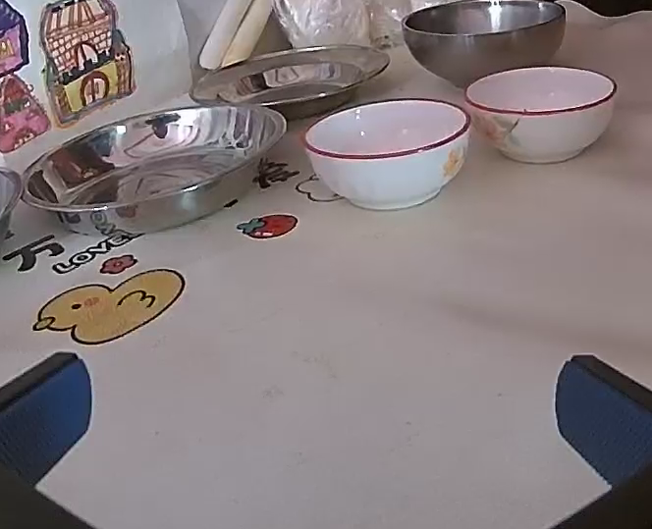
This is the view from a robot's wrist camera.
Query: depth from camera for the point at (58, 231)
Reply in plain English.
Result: The distance from the camera to the point at (58, 231) is 16.2 inches.
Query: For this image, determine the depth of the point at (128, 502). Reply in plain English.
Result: Looking through the camera, the point at (128, 502) is about 8.5 inches away.
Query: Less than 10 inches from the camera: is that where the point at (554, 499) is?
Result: Yep
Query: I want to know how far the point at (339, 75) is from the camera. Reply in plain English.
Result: The estimated depth of the point at (339, 75) from the camera is 23.2 inches.
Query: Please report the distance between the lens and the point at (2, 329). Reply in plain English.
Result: The depth at the point at (2, 329) is 12.5 inches.
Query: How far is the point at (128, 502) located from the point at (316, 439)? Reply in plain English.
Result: The actual distance between the point at (128, 502) and the point at (316, 439) is close to 2.5 inches.
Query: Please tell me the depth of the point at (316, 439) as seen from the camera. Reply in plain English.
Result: In camera coordinates, the point at (316, 439) has a depth of 9.1 inches.
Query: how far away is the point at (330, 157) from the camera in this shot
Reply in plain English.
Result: The range from the camera to the point at (330, 157) is 13.7 inches.
